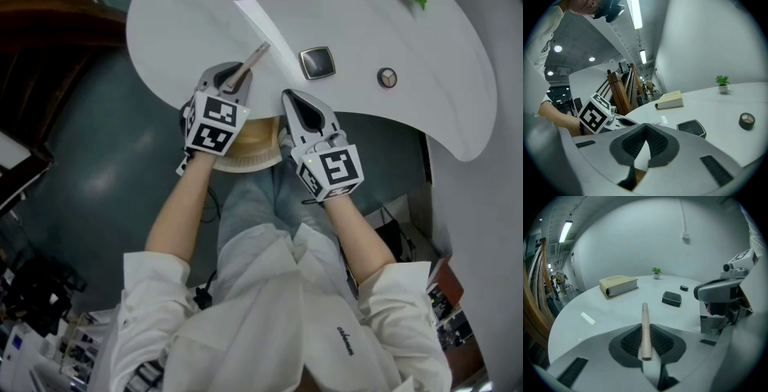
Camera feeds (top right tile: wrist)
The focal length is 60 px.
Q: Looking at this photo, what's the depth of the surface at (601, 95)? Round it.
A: Approx. 2.05 meters
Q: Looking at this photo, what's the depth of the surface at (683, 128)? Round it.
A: Approx. 0.13 meters
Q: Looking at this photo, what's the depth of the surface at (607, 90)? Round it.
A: Approx. 2.55 meters
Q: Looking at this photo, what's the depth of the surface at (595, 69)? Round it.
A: Approx. 2.07 meters
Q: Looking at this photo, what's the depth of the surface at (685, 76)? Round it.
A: Approx. 1.07 meters
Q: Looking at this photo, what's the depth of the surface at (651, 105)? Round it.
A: Approx. 0.50 meters
